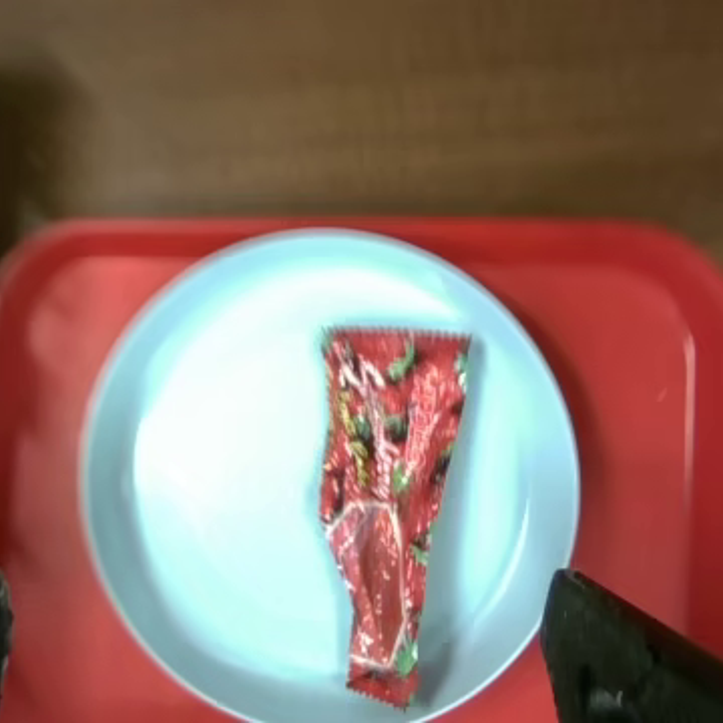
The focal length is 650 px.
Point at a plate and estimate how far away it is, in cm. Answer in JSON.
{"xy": [203, 440], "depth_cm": 26.8}
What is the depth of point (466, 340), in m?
0.24
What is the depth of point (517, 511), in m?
0.24
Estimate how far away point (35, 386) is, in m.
0.29
